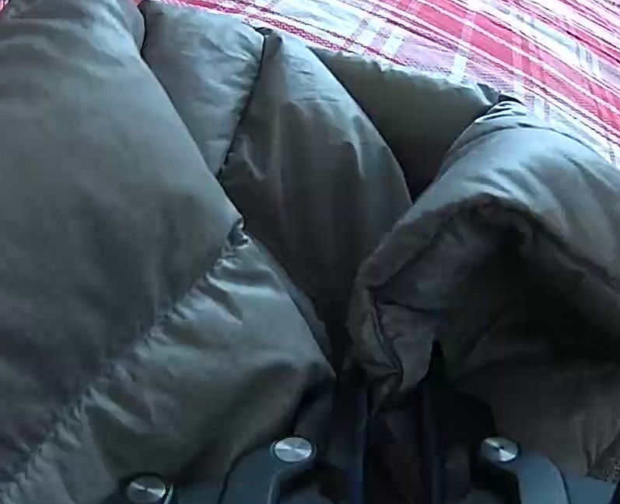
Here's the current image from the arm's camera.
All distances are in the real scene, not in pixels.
Q1. distance between the spot at column 571, row 308 and the spot at column 516, row 64?
A1. 23.3 cm

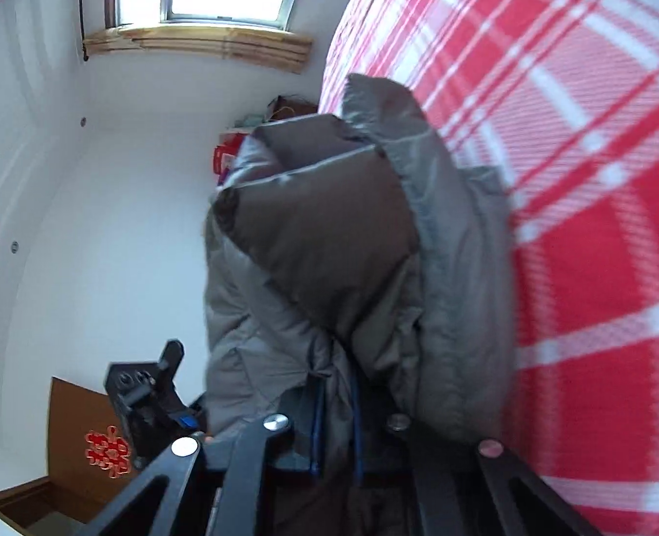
Q2. distance between the spot at column 312, row 228 and the spot at column 462, row 391?
A2. 6.9 cm

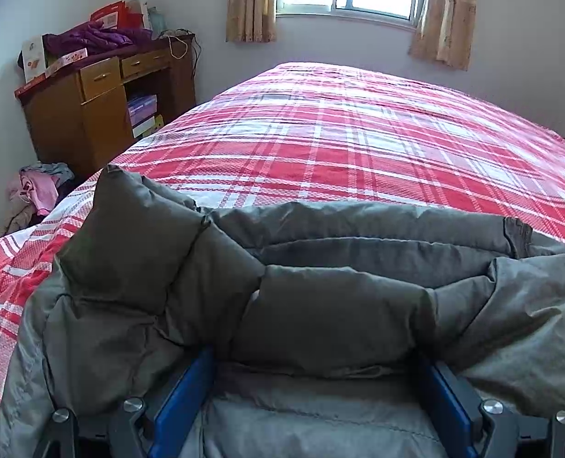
Q3. distance between the spot at column 364, row 317 and the spot at column 268, row 162?
A3. 18.3 cm

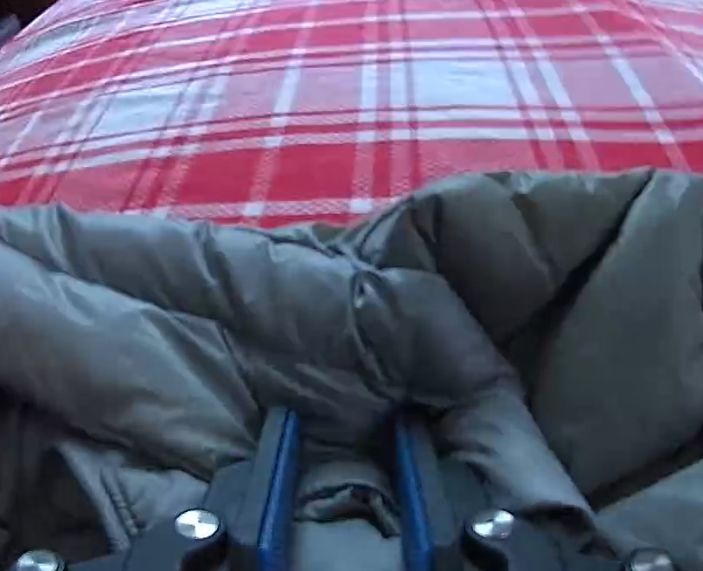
Q4. distance between the spot at column 376, row 418 and the spot at column 329, row 407?
A4. 1.1 cm

